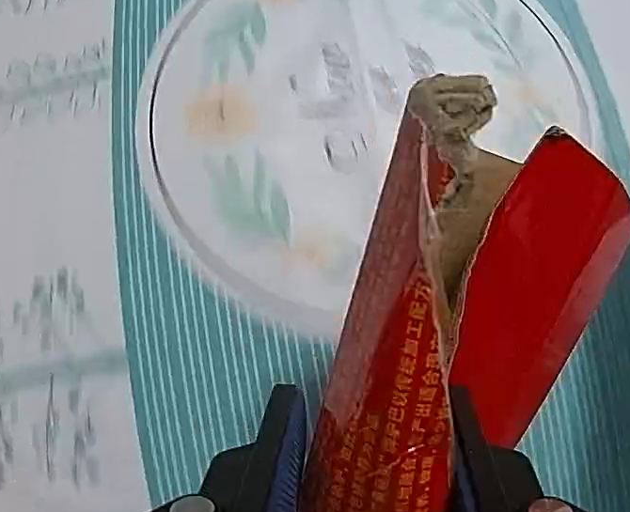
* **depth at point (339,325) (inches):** 8
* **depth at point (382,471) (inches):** 4
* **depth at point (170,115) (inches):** 9
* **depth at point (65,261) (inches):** 9
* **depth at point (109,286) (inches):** 9
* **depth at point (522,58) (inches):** 10
